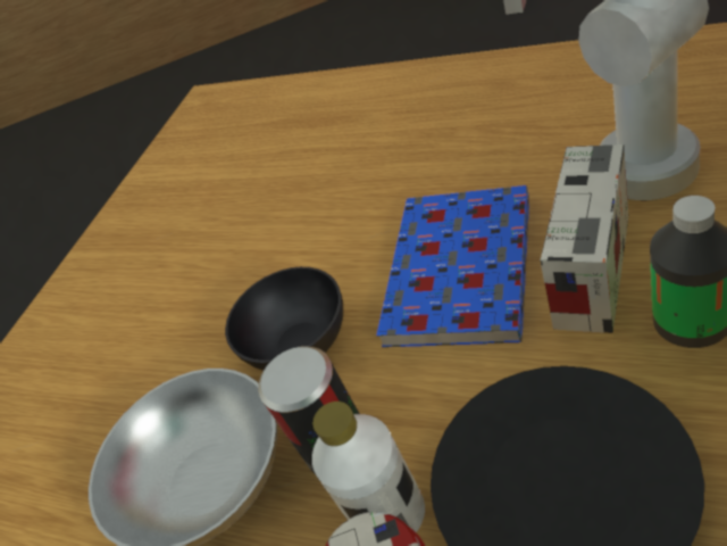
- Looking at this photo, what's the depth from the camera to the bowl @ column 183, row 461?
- 721 millimetres
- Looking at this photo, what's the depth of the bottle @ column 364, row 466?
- 525 millimetres
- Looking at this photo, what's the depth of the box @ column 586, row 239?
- 632 millimetres
